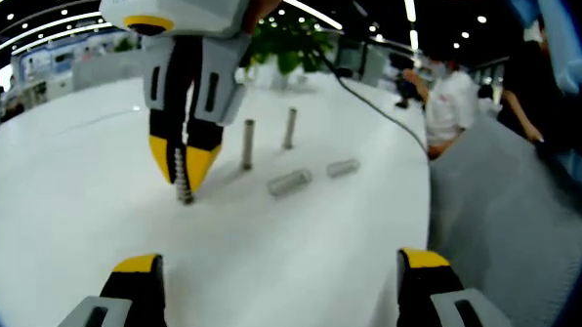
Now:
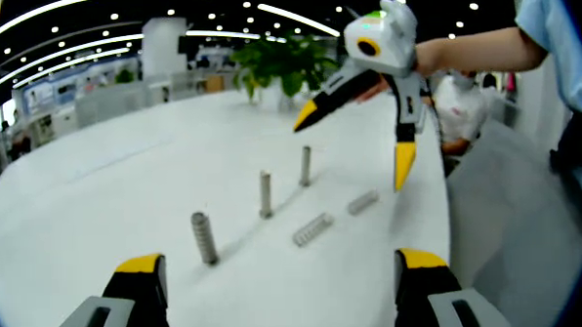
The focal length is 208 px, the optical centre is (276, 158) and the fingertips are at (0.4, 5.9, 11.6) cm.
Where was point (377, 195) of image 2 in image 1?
[358, 164]
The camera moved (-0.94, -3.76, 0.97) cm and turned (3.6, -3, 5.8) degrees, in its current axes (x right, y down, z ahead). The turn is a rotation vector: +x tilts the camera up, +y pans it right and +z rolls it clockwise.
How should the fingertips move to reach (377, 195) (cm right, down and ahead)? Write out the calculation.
Same point in image 1: (358, 164)
Lens distortion: too large to triangulate
Depth by eye ≈ 25.5 cm
Right of the camera ≈ 13.7 cm
Down from the camera ≈ 5.0 cm
From the fingertips = (right, down, depth) − fingertips = (13.7, 5.0, 25.5) − (0.4, 5.9, 11.6) = (13.3, -0.9, 13.9) cm
If I closed now, would that point be between the fingertips? no
